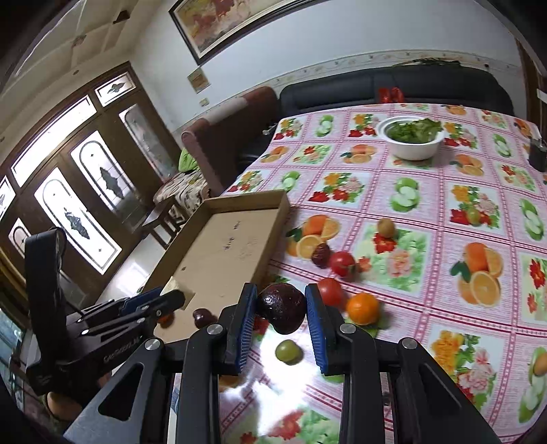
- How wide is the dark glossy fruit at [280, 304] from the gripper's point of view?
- Roughly 3 cm.
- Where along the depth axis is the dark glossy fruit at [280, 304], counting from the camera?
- Roughly 11 cm.
